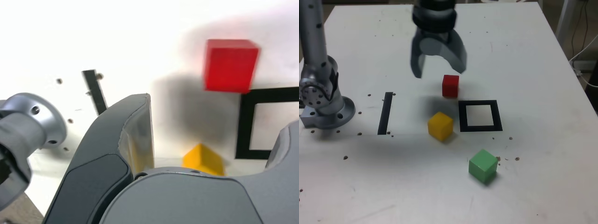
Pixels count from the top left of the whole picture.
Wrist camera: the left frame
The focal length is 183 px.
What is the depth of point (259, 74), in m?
0.19
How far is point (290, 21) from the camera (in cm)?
16.4
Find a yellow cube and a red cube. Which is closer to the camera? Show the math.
Yellow cube: pixel (205, 159), depth ≈ 23.8 cm
Red cube: pixel (230, 64), depth ≈ 15.5 cm
Depths: 15.5 < 23.8
Closer: red cube
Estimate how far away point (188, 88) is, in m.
0.22
